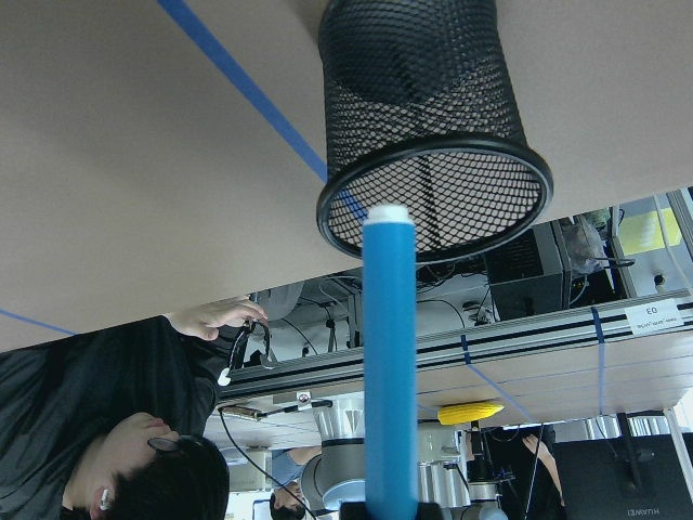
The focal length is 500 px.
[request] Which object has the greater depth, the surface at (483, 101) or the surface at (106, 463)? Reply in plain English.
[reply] The surface at (106, 463) is the more distant one.
